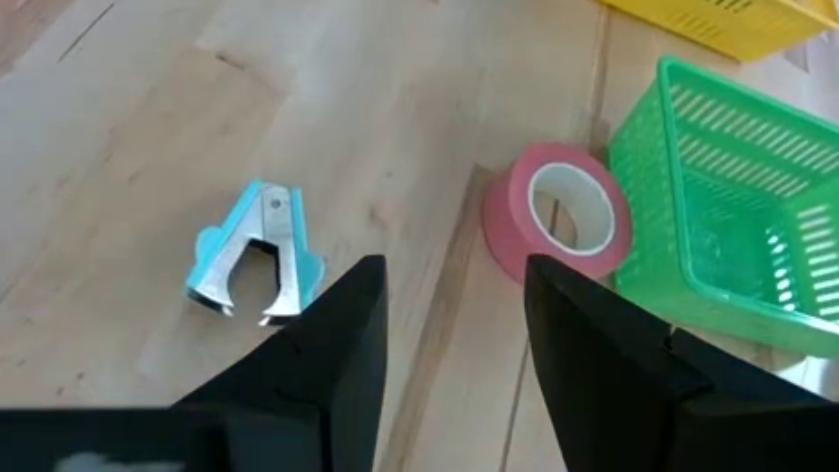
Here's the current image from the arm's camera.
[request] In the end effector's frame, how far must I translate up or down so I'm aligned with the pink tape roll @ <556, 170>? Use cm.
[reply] 2.9 centimetres down.
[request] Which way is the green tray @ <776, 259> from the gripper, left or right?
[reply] Right.
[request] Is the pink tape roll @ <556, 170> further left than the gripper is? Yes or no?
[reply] No.
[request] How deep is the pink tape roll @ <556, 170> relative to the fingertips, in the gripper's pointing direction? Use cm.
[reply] 15.1 centimetres.
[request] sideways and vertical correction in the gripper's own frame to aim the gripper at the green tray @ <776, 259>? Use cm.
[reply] 18.5 centimetres right, then 9.2 centimetres down.
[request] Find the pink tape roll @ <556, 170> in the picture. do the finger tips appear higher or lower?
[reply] Lower.
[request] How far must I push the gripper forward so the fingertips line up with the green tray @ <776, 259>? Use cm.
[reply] 18.9 centimetres.
